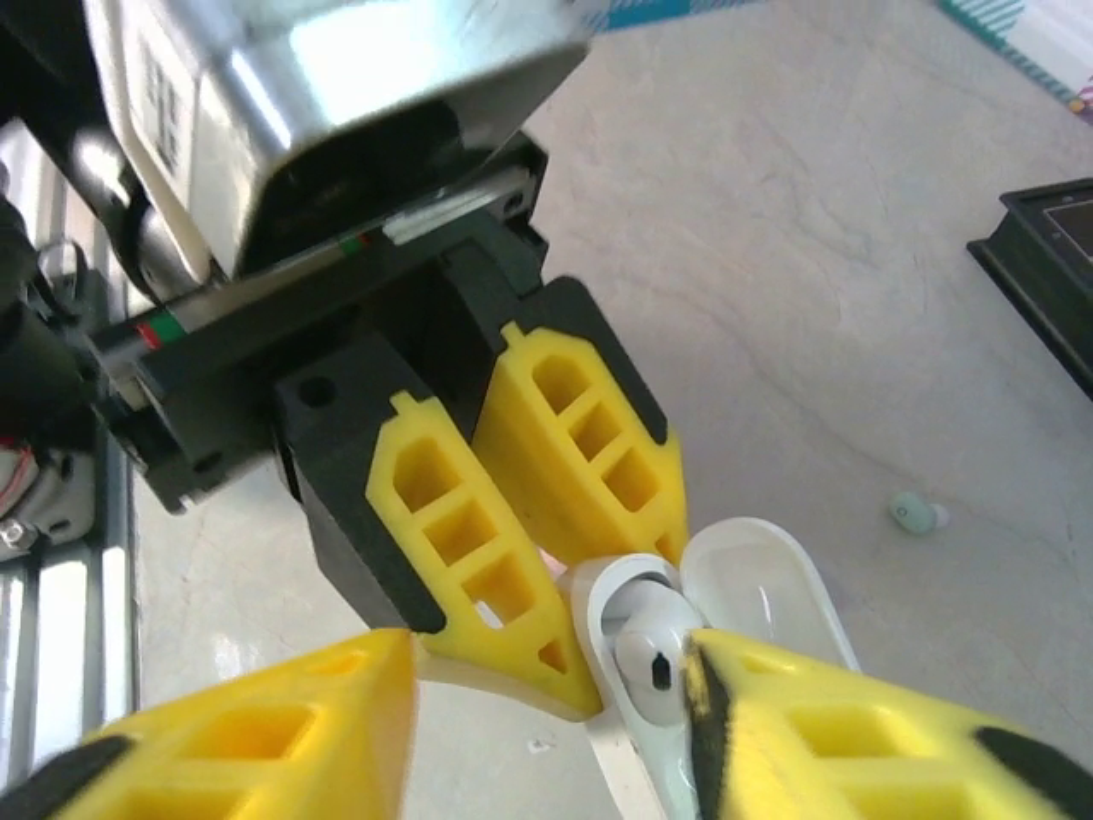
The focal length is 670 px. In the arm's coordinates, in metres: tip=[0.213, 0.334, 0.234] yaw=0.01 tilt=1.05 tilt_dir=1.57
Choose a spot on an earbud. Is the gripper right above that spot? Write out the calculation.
Earbud: at (649, 663)
Spot straight below the gripper: (545, 698)
Offset right in the picture ≈ 0.016 m
Offset up in the picture ≈ 0.004 m
Picture right, in the arm's axes = (cos(yaw), sin(yaw)) = (cos(0.01), sin(0.01)) = (1.000, 0.010)
Picture up, in the arm's axes = (-sin(yaw), cos(yaw)) = (-0.010, 1.000)
Move = offset right * picture right + offset up * picture up = 0.016 * (1.000, 0.010) + 0.004 * (-0.010, 1.000) = (0.016, 0.004) m
Target = tip + move = (0.213, 0.334) + (0.016, 0.004) = (0.229, 0.338) m
Length of the move = sqrt(0.016^2 + 0.004^2) = 0.016 m
Lined up (within 0.02 m)? 0.016 < 0.02, so yes
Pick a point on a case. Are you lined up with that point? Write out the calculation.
Case: at (636, 598)
Spot straight below the gripper: (545, 698)
Offset right in the picture ≈ 0.015 m
Offset up in the picture ≈ 0.015 m
Picture right, in the arm's axes = (cos(yaw), sin(yaw)) = (cos(0.01), sin(0.01)) = (1.000, 0.010)
Picture up, in the arm's axes = (-sin(yaw), cos(yaw)) = (-0.010, 1.000)
Move = offset right * picture right + offset up * picture up = 0.015 * (1.000, 0.010) + 0.015 * (-0.010, 1.000) = (0.015, 0.015) m
Target = tip + move = (0.213, 0.334) + (0.015, 0.015) = (0.228, 0.349) m
Length of the move = sqrt(0.015^2 + 0.015^2) = 0.021 m
Lined up (within 0.02 m)? 0.021 >= 0.02, so no
